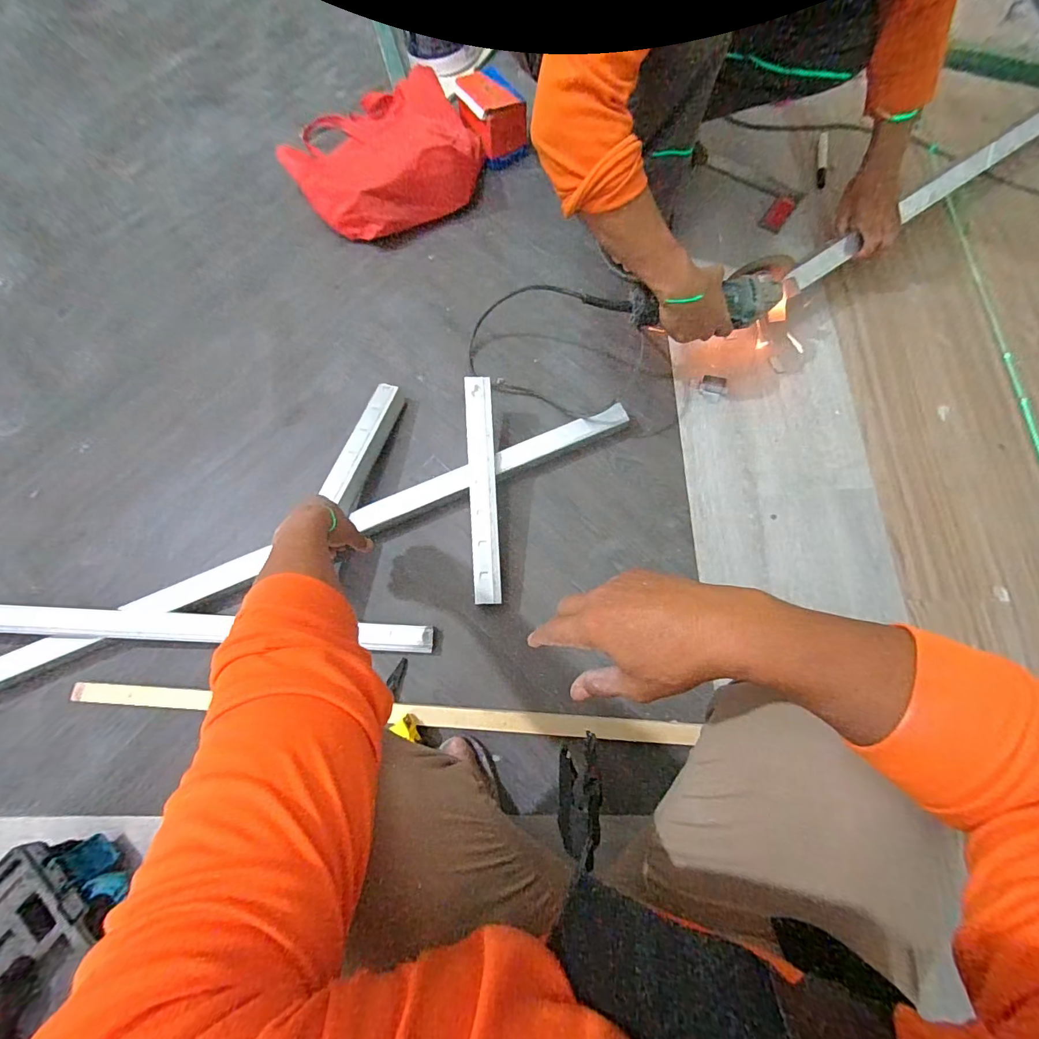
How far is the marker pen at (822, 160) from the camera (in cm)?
93.8
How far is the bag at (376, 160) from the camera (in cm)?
92.5
